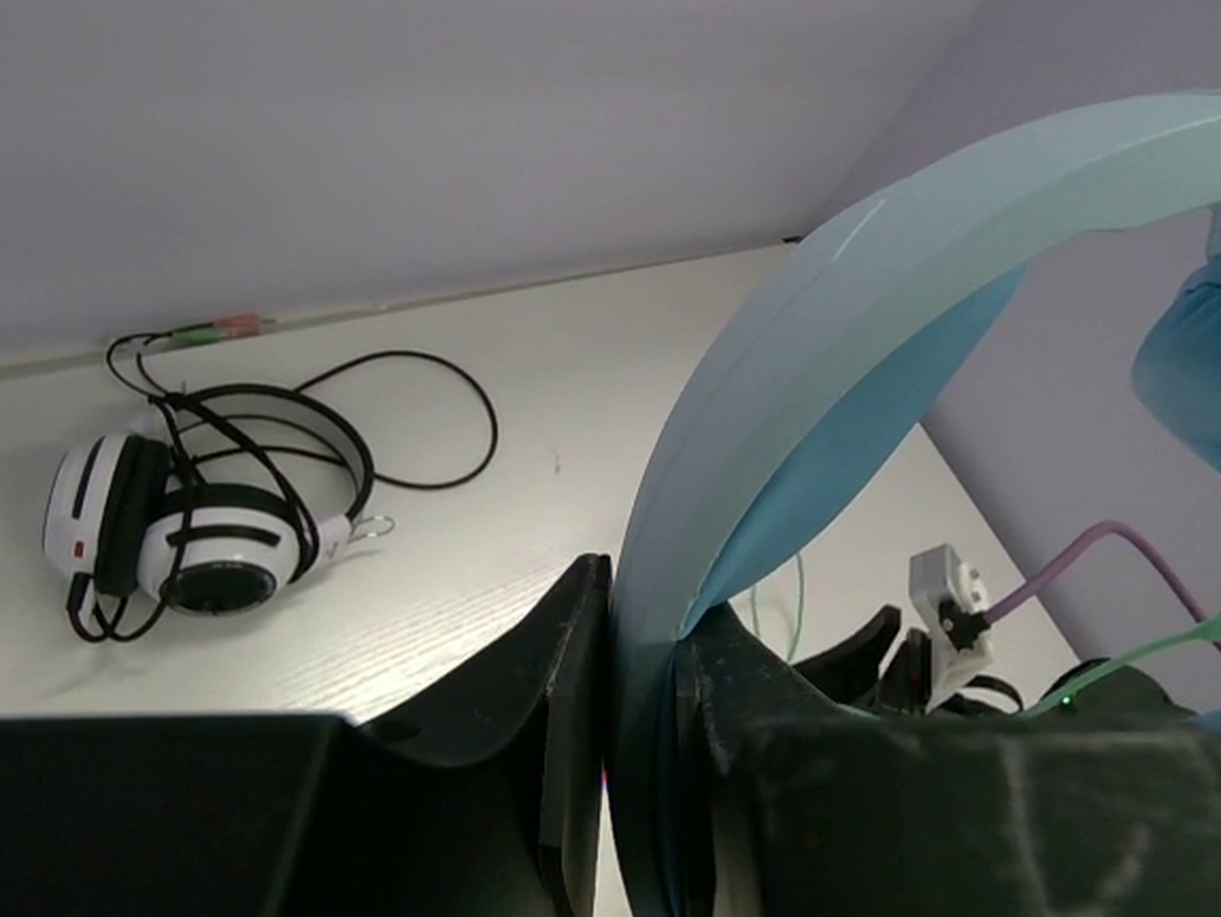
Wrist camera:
The maximum extent of the smaller black-and-white headphones seen at (207, 545) is roughly 22 centimeters.
Edge to edge, the smaller black-and-white headphones seen at (207, 545) spans 16 centimeters.
Between the light blue over-ear headphones seen at (841, 352) and the smaller black-and-white headphones seen at (207, 545), the more distant from the lens is the smaller black-and-white headphones.
The smaller black-and-white headphones seen at (207, 545) lies at a distance from the light blue over-ear headphones seen at (841, 352) of about 51 centimeters.
